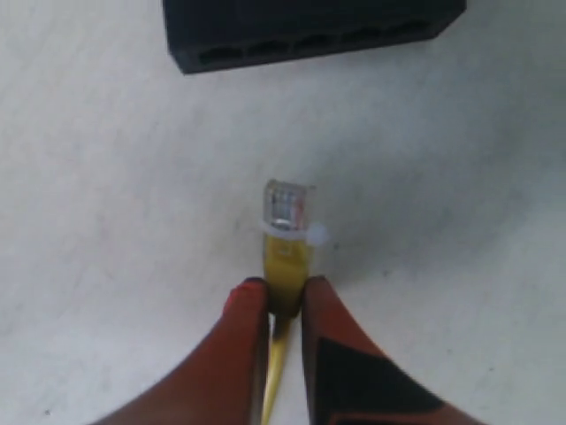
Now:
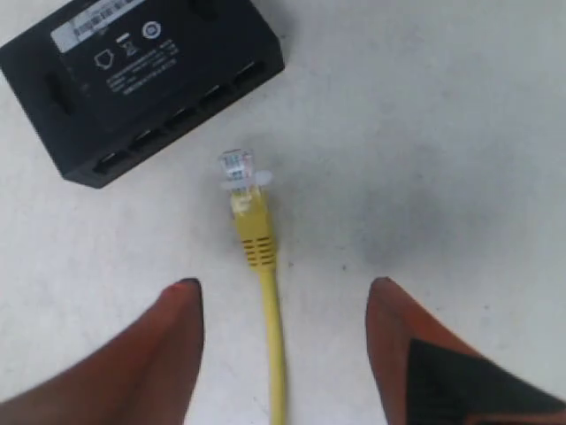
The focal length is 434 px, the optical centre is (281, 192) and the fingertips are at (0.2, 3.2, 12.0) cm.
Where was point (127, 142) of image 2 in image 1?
[252, 44]
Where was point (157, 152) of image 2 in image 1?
[263, 65]
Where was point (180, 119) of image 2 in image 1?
[312, 42]
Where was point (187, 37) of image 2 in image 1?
out of view
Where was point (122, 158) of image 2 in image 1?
[232, 55]
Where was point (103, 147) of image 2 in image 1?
[228, 40]
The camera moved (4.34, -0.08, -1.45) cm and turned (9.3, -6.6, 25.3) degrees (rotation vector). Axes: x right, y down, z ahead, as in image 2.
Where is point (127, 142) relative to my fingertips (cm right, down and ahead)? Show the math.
Match in image 1: (252, 44)
Lens distortion: small
Without the rotation = (252, 44) rotated by (-9.3, 6.6, -25.3) degrees = (258, 132)
Disparity in x = 258 - 127 = 131 px
Pixels from centre = 258 - 281 = -23 px
Depth = (focal length * move right - pixels from centre * move ahead) / disparity = (434 * 4.34 - (-23) * (-1.45)) / 131 = (1883.56 - 33.35) / 131 = 1850.21 / 131 = 14.1 cm
Right of the camera = (x - centre x) * depth / focal length = (127 - 281) * 14.1 / 434 = -5.0 cm
Down from the camera = (y - centre y) * depth / focal length = (142 - 192) * 14.1 / 434 = -1.6 cm
From the fingertips = (right, down, depth) - fingertips = (-5.0, -1.6, 14.1) - (0.2, 3.2, 12.0) = (-5.2, -4.8, 2.1) cm
Would the fingertips close on that exact spot? no
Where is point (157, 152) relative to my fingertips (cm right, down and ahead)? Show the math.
Match in image 1: (263, 65)
Lens distortion: small
Without the rotation = (263, 65) rotated by (-9.3, 6.6, -25.3) degrees = (276, 145)
Disparity in x = 276 - 157 = 119 px
Pixels from centre = 276 - 281 = -5 px
Depth = (focal length * move right - pixels from centre * move ahead) / disparity = (434 * 4.34 - (-5) * (-1.45)) / 119 = (1883.56 - 7.25) / 119 = 1876.31 / 119 = 15.8 cm
Right of the camera = (x - centre x) * depth / focal length = (157 - 281) * 15.8 / 434 = -4.5 cm
Down from the camera = (y - centre y) * depth / focal length = (152 - 192) * 15.8 / 434 = -1.5 cm
From the fingertips = (right, down, depth) - fingertips = (-4.5, -1.5, 15.8) - (0.2, 3.2, 12.0) = (-4.7, -4.7, 3.8) cm
Would the fingertips close on that exact spot? no
